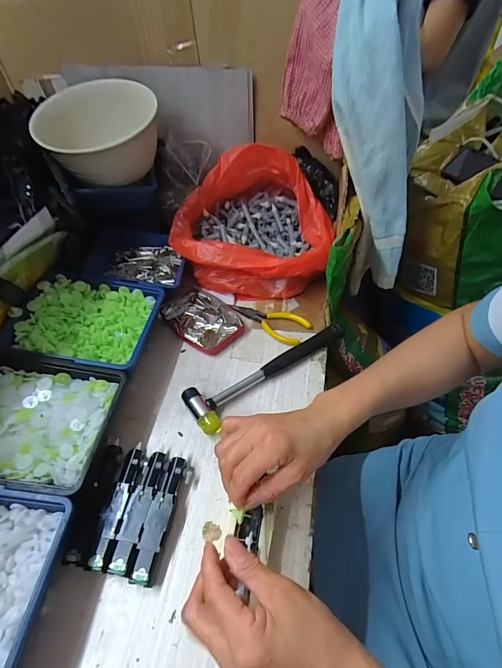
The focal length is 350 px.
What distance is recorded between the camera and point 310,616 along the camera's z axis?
199 mm

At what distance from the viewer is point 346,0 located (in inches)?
16.65

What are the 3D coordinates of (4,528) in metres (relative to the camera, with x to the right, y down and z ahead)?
(-0.225, 0.181, 0.301)

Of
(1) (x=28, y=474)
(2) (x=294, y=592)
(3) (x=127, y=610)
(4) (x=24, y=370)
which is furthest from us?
(4) (x=24, y=370)

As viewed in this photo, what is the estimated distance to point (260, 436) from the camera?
0.273 metres

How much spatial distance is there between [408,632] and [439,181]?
0.681 m

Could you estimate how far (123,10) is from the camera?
559 mm

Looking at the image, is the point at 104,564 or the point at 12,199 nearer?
the point at 104,564

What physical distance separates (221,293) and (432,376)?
0.326m

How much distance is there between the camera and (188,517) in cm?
33.8

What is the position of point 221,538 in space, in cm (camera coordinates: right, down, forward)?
(-2.9, 20.6, 32.2)

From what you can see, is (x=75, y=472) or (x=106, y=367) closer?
(x=75, y=472)

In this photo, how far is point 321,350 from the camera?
47.0cm

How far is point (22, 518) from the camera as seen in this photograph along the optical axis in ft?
0.996

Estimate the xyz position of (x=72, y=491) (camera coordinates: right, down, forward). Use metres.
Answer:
(-0.167, 0.151, 0.313)

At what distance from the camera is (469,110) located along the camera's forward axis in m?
0.668

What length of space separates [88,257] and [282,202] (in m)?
0.326

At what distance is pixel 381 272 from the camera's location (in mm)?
533

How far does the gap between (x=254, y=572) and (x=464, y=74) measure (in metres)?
1.288

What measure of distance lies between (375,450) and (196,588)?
1.167 ft

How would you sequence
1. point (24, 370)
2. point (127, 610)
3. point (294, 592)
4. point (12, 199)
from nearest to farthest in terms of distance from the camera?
point (294, 592)
point (127, 610)
point (24, 370)
point (12, 199)

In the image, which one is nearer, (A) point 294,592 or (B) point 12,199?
(A) point 294,592

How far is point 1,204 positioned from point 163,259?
20.9 cm
